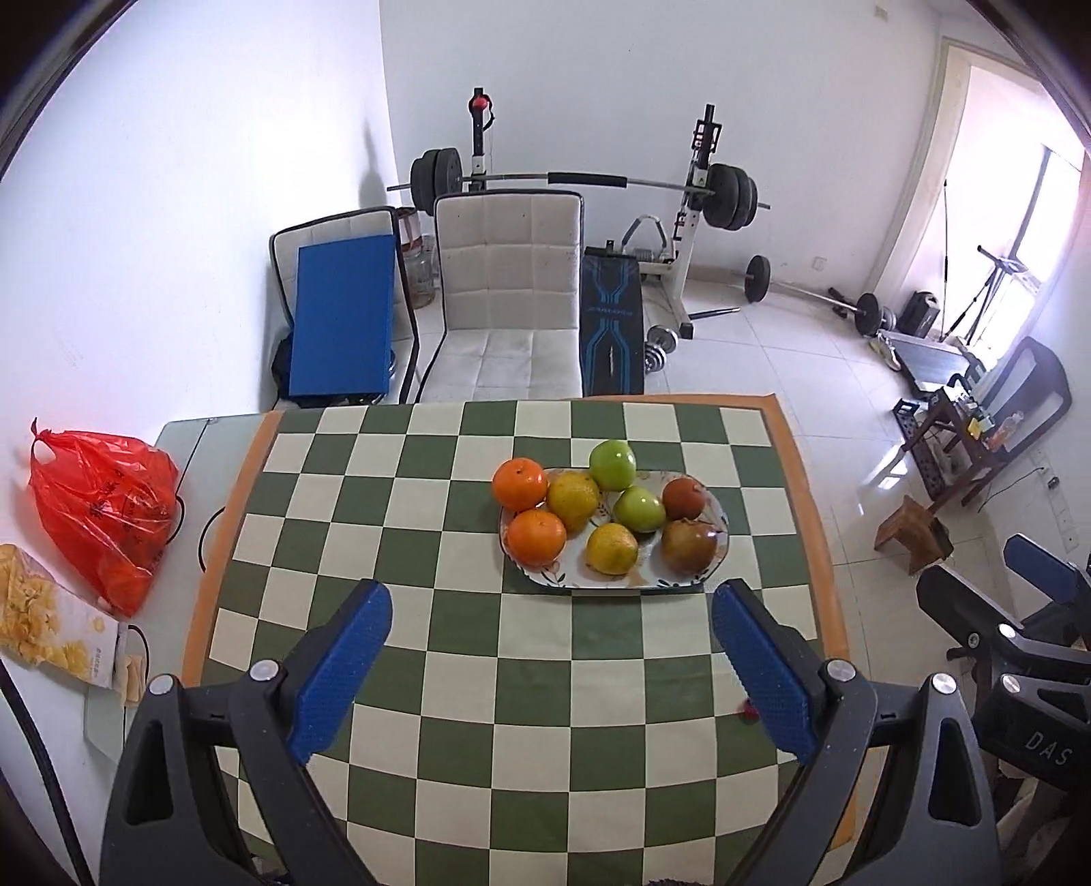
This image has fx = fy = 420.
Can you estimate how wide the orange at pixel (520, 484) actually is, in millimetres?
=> That'd be about 61 millimetres.
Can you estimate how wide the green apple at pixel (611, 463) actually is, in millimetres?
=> That'd be about 54 millimetres.
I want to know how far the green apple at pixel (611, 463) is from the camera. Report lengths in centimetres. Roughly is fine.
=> Depth: 48 centimetres.
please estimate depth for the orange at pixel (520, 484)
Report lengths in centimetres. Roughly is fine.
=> That's 46 centimetres.
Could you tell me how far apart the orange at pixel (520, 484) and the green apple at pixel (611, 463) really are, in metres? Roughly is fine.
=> Straight line: 0.11 metres.
